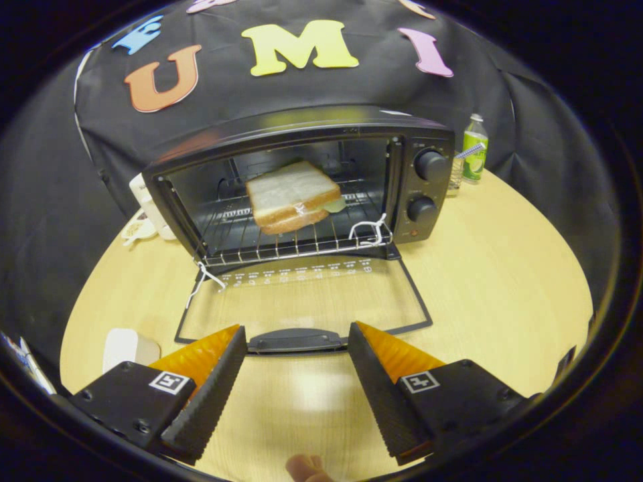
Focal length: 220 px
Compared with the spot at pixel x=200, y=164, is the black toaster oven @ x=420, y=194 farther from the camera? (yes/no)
Yes
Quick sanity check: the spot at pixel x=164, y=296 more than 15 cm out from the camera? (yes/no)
Yes
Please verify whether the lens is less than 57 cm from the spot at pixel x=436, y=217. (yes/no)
Yes
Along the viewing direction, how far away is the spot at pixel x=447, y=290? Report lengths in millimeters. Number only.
241
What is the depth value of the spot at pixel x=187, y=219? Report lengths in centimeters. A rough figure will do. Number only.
23
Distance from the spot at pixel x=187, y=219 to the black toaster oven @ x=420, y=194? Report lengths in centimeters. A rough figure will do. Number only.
28
